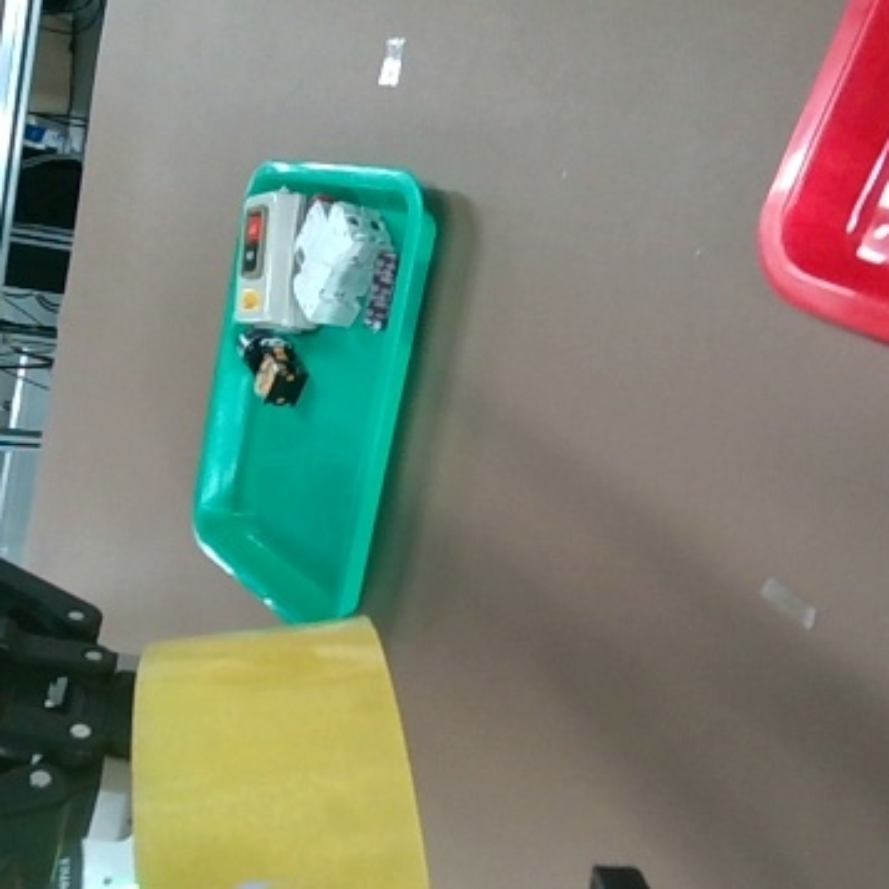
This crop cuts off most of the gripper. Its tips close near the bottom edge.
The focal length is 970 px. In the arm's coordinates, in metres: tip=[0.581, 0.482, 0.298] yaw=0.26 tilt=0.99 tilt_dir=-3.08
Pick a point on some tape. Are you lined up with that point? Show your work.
Tape: pixel (287, 870)
Going straight down, the gripper lands at: (316, 887)
Error right in the image ≈ 0.007 m (as if seen from straight overhead; perspective puts the point's pixel left of the landing spot)
Error up in the image ≈ 0.006 m
Image right, in the arm's axes = (cos(yaw), sin(yaw)) = (cos(0.26), sin(0.26)) = (0.966, 0.257)
Image up, in the arm's axes = (-sin(yaw), cos(yaw)) = (-0.257, 0.966)
Move = error right × image right + error up × image up = 0.007 × (0.966, 0.257) + 0.006 × (-0.257, 0.966) = (0.005, 0.008) m
New position = tip + move = (0.581, 0.482) + (0.005, 0.008) = (0.586, 0.490) m
Distance to move = √(0.005² + 0.008²) = 0.009 m
Lined up (within 0.02 m)? 0.009 < 0.02, so yes
